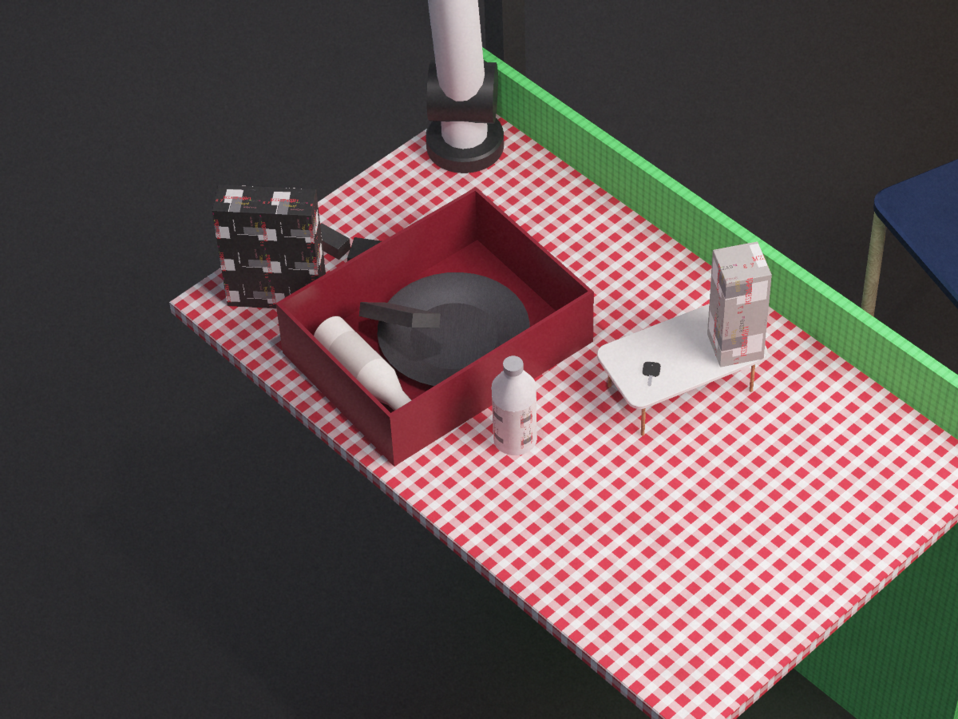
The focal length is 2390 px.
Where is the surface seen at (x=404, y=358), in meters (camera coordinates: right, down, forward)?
(-0.119, -0.002, 3.813)

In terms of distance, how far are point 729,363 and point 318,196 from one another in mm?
1865

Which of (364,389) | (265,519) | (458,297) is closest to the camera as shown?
(364,389)

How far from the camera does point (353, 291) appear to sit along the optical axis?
3858 mm

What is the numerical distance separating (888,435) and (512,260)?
2.236ft

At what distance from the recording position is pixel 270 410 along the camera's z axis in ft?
16.249

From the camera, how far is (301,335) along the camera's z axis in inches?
147.02

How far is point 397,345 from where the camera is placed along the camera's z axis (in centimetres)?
383.1

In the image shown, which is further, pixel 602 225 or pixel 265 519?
pixel 265 519

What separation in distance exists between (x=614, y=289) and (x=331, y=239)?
1.566 ft

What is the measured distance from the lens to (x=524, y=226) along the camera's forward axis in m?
4.015

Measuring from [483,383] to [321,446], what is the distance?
1.232 m

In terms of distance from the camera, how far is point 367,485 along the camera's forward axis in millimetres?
4818

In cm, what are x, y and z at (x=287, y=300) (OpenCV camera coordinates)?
(-30.2, -9.2, 376.1)

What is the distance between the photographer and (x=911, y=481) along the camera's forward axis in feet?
11.953

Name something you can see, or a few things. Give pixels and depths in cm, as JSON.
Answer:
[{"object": "box", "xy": [400, 315], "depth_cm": 374.6}, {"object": "bottle", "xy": [514, 409], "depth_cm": 361.2}]

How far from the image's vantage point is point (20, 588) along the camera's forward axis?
4677 mm

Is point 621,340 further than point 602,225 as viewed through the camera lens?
No
